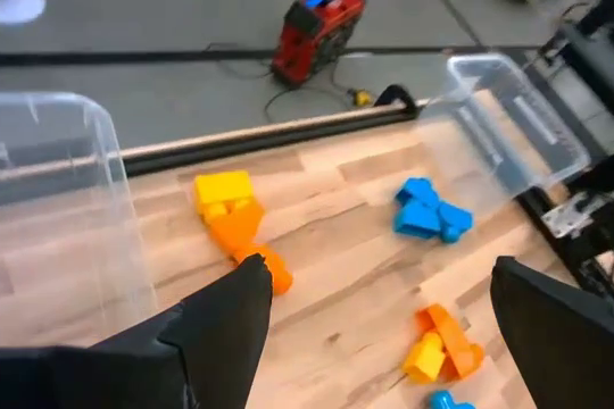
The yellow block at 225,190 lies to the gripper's left.
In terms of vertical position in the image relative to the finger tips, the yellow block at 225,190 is further up.
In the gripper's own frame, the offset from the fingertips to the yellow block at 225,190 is 16.2 cm left, 7.6 cm down and 32.9 cm forward.
